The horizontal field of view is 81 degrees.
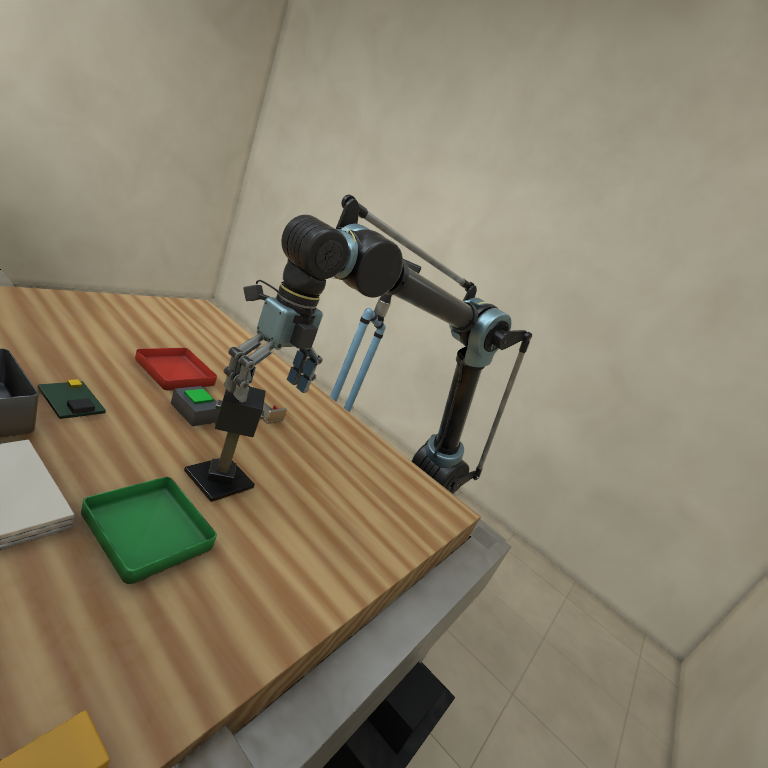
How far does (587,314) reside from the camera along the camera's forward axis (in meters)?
2.392

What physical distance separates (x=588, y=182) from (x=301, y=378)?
2207mm

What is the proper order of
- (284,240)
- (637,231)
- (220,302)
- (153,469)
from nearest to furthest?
(284,240)
(153,469)
(637,231)
(220,302)

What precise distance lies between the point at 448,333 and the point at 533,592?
154.8 cm

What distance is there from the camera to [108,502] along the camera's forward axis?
67.3cm

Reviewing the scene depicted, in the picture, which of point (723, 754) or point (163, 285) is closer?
point (723, 754)

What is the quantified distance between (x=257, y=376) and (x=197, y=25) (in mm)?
3209

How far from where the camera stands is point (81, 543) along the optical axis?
608mm

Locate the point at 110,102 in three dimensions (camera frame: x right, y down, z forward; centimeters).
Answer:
(-179.7, -185.0, 296.1)

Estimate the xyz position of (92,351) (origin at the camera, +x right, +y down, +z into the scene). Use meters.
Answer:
(-0.665, -0.074, 1.027)

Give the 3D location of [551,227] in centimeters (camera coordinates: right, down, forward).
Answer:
(91.4, -85.4, 246.0)

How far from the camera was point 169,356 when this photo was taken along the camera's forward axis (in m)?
1.130

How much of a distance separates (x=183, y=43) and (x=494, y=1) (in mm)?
2077

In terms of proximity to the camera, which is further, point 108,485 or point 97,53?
point 97,53

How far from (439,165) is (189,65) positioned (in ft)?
6.447

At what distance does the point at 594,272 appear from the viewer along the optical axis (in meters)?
2.354

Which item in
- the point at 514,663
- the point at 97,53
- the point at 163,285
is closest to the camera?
the point at 514,663

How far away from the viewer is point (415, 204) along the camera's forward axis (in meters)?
2.943

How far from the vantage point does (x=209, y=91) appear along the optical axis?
11.024 feet

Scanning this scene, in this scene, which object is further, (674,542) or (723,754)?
(674,542)

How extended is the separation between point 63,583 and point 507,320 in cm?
93.5

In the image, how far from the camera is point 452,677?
1710 millimetres

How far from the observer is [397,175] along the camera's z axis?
3.004m
